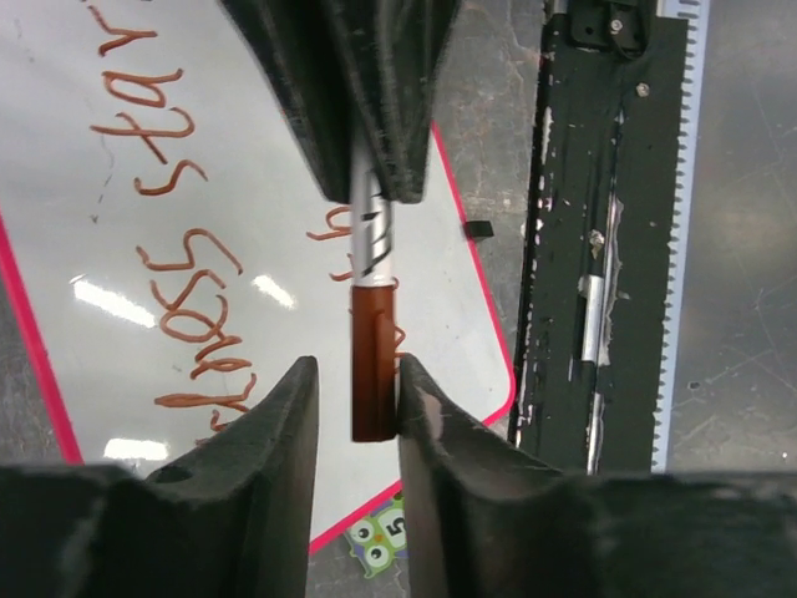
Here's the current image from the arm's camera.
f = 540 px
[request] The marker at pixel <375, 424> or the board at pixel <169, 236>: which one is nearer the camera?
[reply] The marker, it seems.
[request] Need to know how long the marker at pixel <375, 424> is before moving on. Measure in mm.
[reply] I'd say 64 millimeters.
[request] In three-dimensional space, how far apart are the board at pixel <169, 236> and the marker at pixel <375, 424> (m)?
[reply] Straight line: 0.168 meters.
